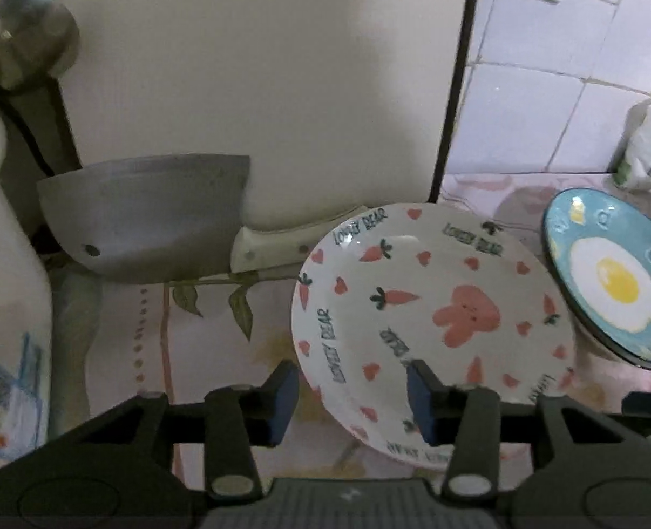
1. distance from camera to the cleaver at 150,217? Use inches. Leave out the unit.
10.4
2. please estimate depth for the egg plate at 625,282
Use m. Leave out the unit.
0.303
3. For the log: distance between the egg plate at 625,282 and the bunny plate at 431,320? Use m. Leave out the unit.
0.211
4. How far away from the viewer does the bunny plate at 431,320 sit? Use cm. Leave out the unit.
27.7
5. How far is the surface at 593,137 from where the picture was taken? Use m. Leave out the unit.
0.397
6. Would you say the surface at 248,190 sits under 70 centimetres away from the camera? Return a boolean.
True
